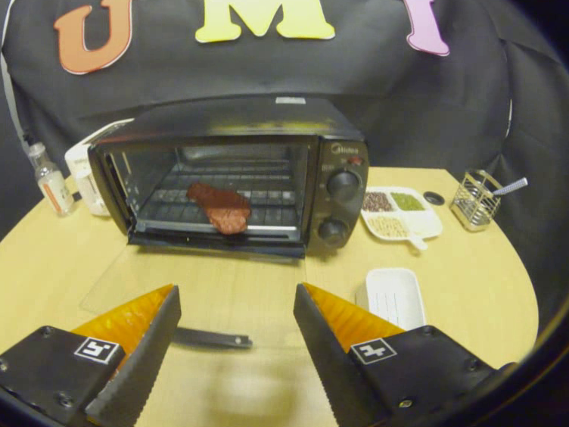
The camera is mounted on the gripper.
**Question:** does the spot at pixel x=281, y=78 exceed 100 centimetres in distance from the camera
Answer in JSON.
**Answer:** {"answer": false}

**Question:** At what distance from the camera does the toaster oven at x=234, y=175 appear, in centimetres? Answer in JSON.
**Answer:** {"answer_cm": 44.8}

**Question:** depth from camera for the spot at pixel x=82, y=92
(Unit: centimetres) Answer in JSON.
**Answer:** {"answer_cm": 43.1}

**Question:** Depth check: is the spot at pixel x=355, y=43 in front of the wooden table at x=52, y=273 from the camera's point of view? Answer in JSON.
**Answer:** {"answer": false}

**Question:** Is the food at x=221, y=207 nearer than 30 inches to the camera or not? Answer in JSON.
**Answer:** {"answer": true}

